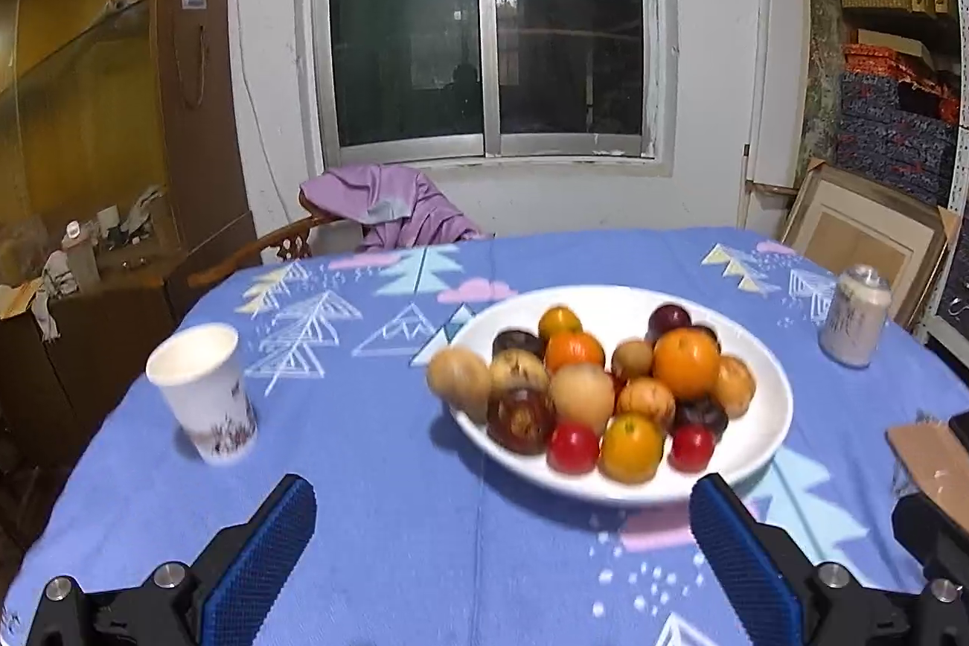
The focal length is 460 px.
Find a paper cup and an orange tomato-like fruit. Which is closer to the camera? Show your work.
Paper cup: pixel (208, 350), depth: about 29.1 cm
Orange tomato-like fruit: pixel (568, 347), depth: about 33.0 cm
Compare the depths: 29.1 < 33.0
Answer: paper cup
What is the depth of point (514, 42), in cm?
123.6
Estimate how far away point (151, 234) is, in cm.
106.6
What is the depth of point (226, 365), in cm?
26.3
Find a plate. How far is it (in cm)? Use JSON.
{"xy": [613, 313], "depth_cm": 42.0}
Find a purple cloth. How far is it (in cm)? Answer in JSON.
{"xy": [398, 205], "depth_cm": 106.4}
